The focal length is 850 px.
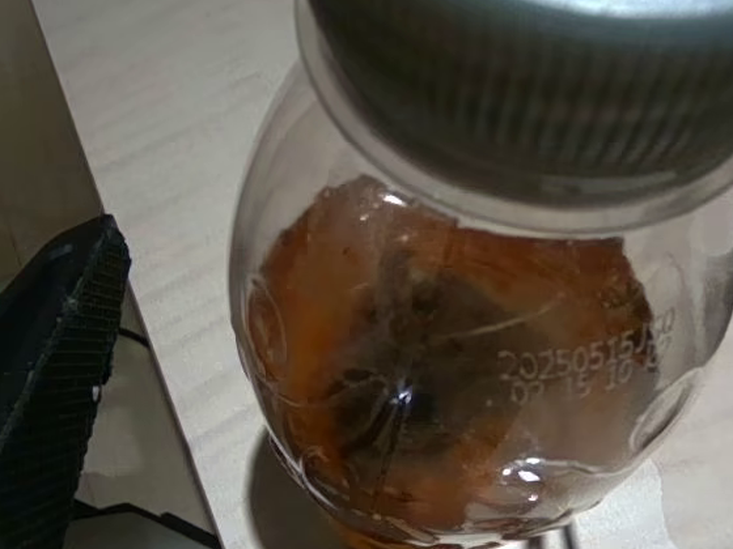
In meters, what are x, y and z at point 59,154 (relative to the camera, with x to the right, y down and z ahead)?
(-0.451, -0.176, 1.240)

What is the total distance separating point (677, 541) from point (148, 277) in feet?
0.612

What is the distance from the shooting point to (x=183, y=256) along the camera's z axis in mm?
288

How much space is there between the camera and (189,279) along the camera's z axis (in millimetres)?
284

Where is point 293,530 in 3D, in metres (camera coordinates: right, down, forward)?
(-0.022, 0.077, 0.252)

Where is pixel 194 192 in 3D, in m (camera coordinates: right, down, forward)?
(-0.061, -0.029, 0.297)

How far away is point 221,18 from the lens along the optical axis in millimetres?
324

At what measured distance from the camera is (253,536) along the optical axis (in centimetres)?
25.2

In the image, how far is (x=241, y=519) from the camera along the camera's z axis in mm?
253

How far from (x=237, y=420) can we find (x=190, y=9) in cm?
16.3

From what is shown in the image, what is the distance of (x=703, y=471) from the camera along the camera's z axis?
0.828ft

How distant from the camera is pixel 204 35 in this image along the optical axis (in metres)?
0.322

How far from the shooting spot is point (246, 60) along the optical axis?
0.316 m

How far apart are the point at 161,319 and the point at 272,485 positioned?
0.219 feet

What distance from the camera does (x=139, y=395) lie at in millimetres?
1075

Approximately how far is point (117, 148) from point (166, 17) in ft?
0.193
